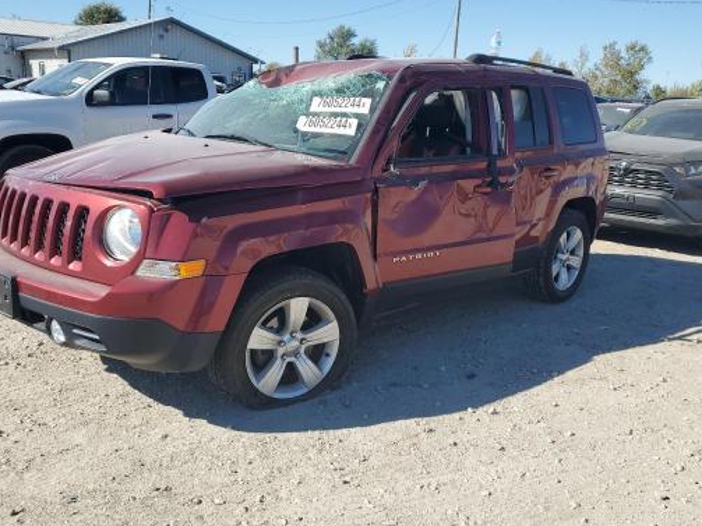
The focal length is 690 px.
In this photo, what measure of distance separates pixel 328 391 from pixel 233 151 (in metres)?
1.44

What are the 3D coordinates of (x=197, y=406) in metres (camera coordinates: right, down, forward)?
(-0.80, 0.75, 3.69)

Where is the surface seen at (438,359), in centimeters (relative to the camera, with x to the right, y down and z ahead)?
(57, 62, 443)

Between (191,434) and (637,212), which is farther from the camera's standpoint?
(637,212)

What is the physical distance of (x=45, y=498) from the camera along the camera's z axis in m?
2.87

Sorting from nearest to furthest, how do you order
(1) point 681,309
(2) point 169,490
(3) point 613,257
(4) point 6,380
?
(2) point 169,490 → (4) point 6,380 → (1) point 681,309 → (3) point 613,257

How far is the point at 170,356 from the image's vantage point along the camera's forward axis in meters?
3.22

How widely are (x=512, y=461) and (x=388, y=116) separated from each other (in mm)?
1996

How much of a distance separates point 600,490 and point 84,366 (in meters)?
2.89

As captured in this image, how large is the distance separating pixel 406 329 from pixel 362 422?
1.41 m

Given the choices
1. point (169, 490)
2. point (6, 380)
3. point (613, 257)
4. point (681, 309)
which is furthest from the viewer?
point (613, 257)

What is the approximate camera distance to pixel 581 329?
5102 mm

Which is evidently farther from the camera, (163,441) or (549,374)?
(549,374)

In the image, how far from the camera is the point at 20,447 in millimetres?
3254

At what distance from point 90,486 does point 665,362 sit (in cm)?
355

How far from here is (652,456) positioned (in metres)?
3.34

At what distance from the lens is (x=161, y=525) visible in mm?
2729

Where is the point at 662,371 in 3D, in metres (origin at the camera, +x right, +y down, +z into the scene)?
(2.00, 0.70, 4.36)

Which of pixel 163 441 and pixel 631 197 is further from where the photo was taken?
pixel 631 197

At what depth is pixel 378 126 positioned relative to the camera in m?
3.92

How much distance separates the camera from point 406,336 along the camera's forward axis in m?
4.79

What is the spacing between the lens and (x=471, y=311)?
538 centimetres

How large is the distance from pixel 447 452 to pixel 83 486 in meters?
1.62
